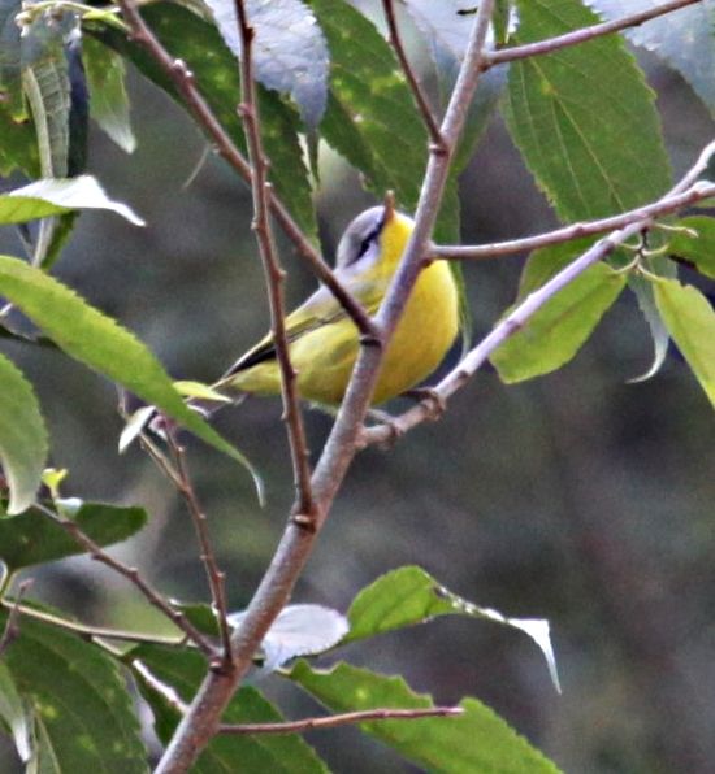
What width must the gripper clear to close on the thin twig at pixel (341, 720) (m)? Approximately 0.003 meters.
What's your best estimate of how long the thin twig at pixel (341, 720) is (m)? around 0.073 meters
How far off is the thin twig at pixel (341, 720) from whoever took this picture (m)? Close to 0.756 meters.
